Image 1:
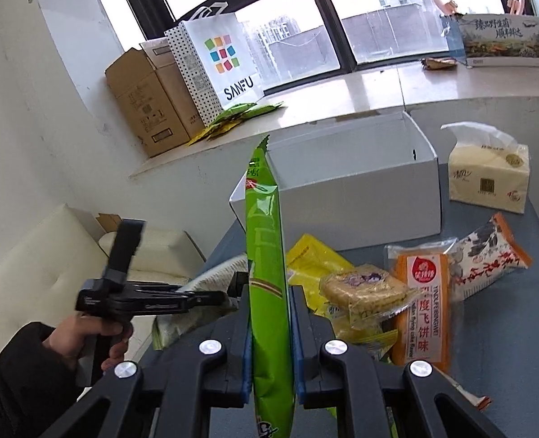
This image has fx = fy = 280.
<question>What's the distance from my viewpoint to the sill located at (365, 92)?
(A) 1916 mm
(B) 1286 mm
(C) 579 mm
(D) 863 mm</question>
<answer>(C) 579 mm</answer>
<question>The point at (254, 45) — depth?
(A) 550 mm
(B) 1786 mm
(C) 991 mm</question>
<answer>(C) 991 mm</answer>
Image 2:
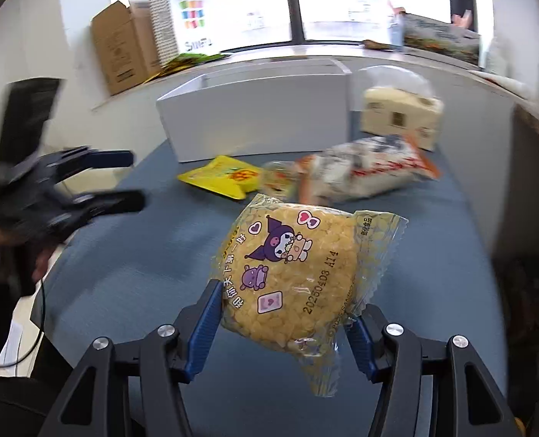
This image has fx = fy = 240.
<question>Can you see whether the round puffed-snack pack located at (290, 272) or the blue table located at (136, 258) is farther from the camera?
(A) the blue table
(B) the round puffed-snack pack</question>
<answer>(A) the blue table</answer>
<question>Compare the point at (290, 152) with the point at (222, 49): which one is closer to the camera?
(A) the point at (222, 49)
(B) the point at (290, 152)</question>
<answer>(B) the point at (290, 152)</answer>
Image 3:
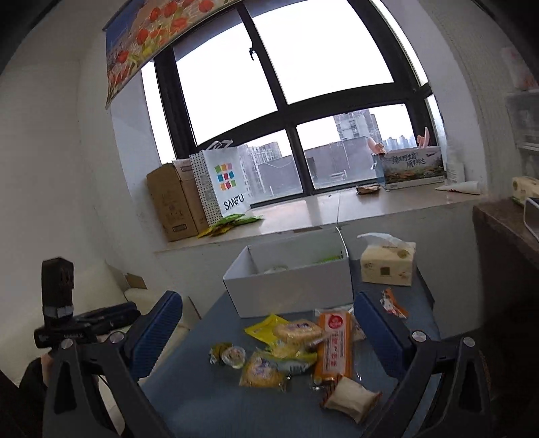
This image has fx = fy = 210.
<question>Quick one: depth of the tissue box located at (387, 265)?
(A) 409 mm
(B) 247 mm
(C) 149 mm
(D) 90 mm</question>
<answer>(A) 409 mm</answer>
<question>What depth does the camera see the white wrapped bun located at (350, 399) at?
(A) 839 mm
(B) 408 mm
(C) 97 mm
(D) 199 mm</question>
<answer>(D) 199 mm</answer>
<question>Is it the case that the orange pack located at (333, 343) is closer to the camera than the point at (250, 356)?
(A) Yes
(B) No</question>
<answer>(A) Yes</answer>
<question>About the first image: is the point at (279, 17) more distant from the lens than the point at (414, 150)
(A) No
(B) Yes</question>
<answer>(B) Yes</answer>
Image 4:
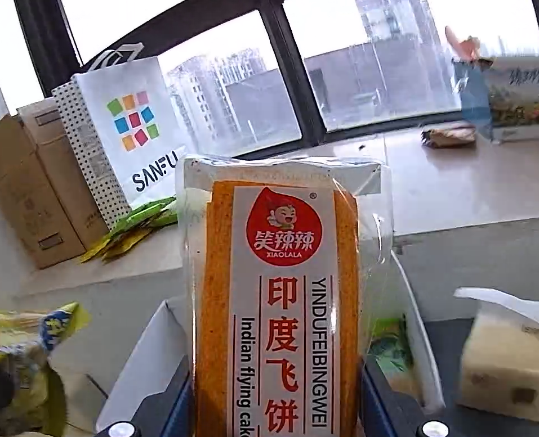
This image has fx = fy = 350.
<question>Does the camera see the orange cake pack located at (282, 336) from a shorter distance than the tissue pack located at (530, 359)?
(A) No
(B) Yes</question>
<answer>(B) Yes</answer>
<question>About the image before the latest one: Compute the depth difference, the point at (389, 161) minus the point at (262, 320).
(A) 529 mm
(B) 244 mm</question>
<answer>(B) 244 mm</answer>
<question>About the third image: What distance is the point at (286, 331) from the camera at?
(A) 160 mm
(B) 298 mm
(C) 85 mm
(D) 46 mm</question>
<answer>(B) 298 mm</answer>
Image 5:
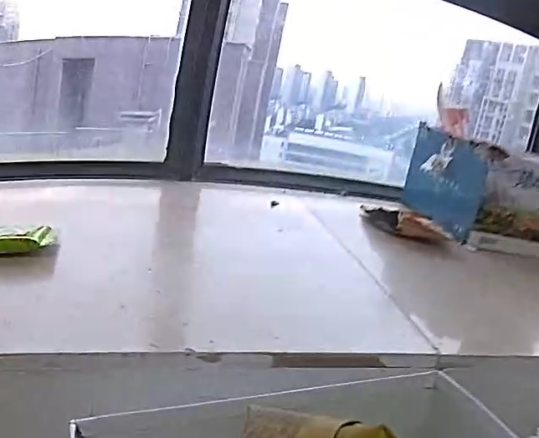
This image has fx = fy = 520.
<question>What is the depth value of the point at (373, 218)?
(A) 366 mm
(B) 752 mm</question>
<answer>(B) 752 mm</answer>
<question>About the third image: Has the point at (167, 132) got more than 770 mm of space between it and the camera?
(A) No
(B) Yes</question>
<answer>(B) Yes</answer>
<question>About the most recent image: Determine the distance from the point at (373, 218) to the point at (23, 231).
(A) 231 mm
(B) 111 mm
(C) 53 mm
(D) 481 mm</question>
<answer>(D) 481 mm</answer>
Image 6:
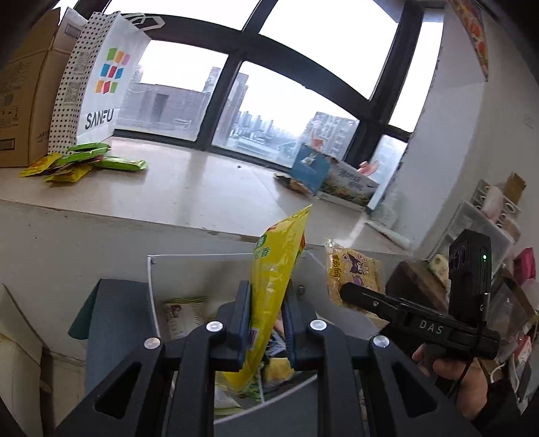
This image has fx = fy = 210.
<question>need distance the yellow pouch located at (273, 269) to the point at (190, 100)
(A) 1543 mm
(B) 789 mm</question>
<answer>(B) 789 mm</answer>
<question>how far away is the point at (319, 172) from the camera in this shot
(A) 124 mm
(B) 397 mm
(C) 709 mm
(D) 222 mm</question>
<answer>(C) 709 mm</answer>
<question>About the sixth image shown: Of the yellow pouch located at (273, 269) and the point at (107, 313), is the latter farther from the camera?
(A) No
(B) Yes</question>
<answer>(B) Yes</answer>
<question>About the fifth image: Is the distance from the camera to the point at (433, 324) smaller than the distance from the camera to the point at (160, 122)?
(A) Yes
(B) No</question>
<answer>(A) Yes</answer>
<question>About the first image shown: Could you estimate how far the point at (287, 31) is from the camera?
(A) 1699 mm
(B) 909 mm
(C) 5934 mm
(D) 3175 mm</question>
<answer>(B) 909 mm</answer>
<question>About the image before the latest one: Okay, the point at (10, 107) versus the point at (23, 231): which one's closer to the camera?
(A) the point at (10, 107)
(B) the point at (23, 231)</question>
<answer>(B) the point at (23, 231)</answer>
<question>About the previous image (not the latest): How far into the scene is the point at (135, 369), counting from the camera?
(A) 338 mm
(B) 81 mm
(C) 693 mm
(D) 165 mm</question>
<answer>(A) 338 mm</answer>
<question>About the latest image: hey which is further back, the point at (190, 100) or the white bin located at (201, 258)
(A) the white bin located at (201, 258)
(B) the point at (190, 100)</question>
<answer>(B) the point at (190, 100)</answer>
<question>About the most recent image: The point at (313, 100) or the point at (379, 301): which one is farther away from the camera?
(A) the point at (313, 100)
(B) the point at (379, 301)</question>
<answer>(A) the point at (313, 100)</answer>
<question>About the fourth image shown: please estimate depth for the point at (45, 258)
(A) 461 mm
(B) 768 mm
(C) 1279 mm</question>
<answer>(B) 768 mm</answer>
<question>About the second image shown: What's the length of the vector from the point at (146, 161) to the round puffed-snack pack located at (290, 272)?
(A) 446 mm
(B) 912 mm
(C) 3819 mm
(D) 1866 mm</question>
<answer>(A) 446 mm</answer>
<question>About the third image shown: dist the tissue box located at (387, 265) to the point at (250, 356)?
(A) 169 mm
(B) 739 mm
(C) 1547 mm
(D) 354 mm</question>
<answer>(D) 354 mm</answer>
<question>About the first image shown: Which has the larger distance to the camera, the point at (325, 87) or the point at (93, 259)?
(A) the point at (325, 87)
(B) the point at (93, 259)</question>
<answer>(B) the point at (93, 259)</answer>
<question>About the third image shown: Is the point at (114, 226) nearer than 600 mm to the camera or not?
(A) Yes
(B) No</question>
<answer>(B) No</answer>
